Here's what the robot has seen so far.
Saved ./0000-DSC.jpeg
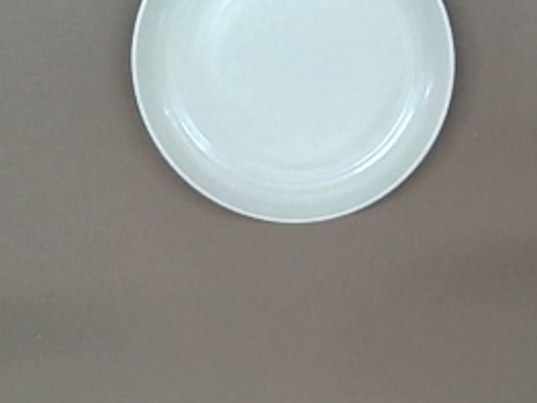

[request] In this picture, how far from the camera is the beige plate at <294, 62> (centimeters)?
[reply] 50.6
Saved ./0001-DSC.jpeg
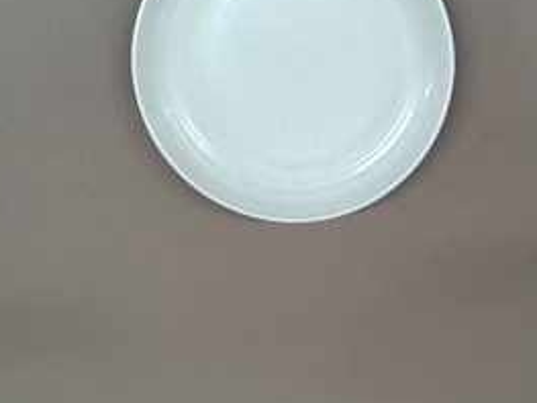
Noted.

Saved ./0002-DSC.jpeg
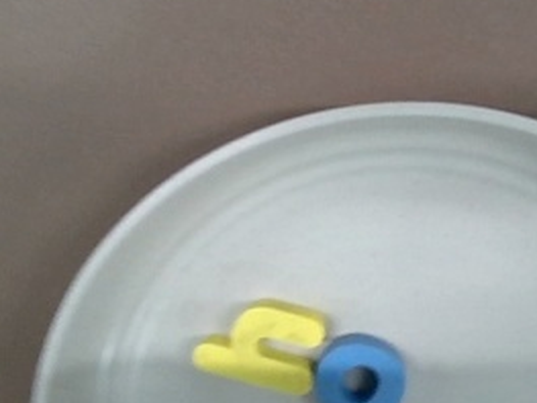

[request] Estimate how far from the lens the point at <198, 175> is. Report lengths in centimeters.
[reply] 19.5
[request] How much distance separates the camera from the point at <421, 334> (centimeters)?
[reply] 21.9
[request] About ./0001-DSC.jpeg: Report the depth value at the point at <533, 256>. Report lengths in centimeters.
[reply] 53.4
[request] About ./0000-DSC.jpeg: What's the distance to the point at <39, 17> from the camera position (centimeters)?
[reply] 51.4
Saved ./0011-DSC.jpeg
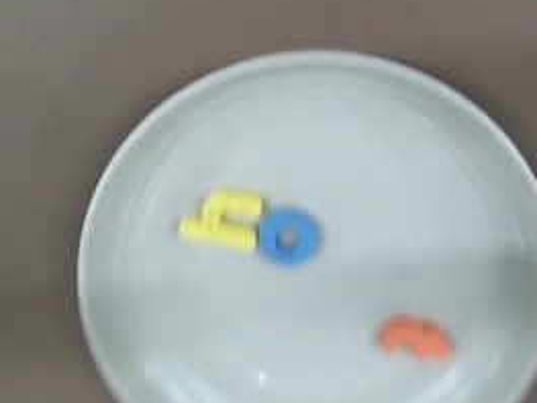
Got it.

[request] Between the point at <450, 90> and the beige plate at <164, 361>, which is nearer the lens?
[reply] point at <450, 90>
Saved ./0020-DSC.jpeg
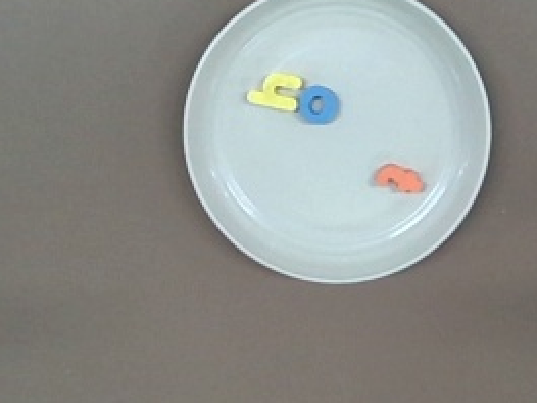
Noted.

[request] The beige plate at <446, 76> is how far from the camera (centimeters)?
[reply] 50.6
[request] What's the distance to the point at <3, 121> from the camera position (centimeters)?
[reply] 55.5
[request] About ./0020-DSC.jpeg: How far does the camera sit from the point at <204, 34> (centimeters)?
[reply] 52.5
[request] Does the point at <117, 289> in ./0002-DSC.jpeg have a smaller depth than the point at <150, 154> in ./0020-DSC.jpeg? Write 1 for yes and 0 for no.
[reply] 1
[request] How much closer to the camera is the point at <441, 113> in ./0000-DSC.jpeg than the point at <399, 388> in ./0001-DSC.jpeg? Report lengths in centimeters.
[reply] 7.8
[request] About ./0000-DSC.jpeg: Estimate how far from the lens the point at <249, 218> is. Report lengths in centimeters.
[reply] 54.2
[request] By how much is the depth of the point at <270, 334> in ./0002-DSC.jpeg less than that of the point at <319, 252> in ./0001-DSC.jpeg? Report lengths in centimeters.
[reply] 32.7
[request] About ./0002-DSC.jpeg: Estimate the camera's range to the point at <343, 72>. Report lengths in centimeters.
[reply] 20.7
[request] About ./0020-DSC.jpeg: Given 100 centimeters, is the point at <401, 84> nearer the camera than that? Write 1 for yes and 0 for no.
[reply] 1
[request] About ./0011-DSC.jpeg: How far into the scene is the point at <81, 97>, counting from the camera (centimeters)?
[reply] 33.4
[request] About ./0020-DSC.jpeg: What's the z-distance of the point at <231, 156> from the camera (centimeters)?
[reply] 53.5
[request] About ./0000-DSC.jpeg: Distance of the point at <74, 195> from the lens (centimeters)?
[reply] 54.7
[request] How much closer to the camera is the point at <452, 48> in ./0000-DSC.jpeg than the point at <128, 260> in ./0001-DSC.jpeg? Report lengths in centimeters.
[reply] 8.0
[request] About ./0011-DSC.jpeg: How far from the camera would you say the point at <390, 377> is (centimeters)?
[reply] 35.8
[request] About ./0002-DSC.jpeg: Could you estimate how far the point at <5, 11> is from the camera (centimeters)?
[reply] 21.4
